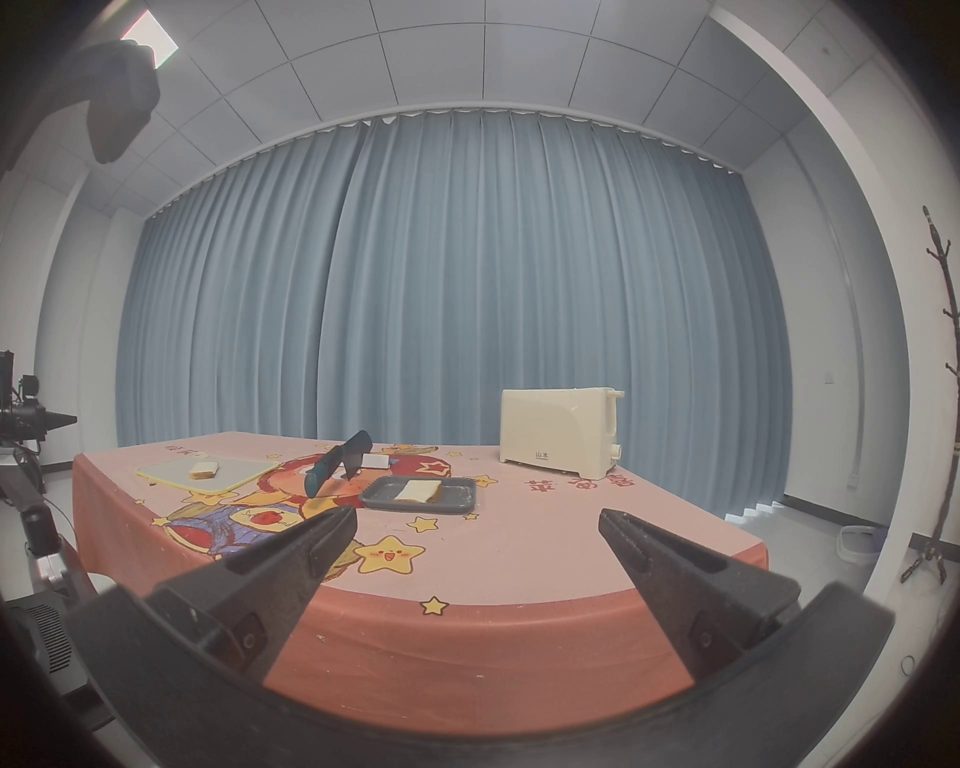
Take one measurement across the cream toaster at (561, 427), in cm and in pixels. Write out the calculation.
Physical span ≈ 14.8 cm
Edges: (560, 470), (563, 389)
Apparent span = √((563 - 560)² + (470 - 389)²) = 81 px
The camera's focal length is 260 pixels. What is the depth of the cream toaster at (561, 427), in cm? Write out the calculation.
Depth = focal length · physical span / apparent span = 260 · 14.8 / 81 = 47.5 cm
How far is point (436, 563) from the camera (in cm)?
20.5
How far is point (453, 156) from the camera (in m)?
1.28
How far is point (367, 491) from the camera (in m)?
0.34
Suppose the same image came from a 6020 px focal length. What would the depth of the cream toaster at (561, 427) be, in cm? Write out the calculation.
Depth = focal length · physical span / apparent span = 6020 · 14.8 / 81 = 1100.0 cm
